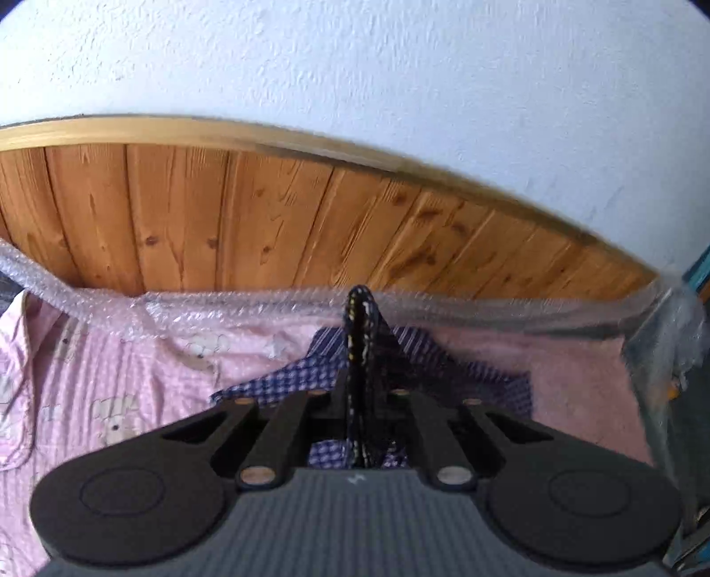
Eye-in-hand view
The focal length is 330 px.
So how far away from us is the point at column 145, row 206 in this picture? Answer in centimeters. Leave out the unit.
23.4

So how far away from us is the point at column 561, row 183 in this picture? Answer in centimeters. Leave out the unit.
30.2

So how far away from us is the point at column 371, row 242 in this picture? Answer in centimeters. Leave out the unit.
33.4

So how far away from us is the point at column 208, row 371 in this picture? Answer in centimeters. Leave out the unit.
30.7

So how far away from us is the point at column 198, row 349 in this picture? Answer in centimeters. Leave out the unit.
31.4

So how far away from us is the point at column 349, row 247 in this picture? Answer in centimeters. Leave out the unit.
33.4

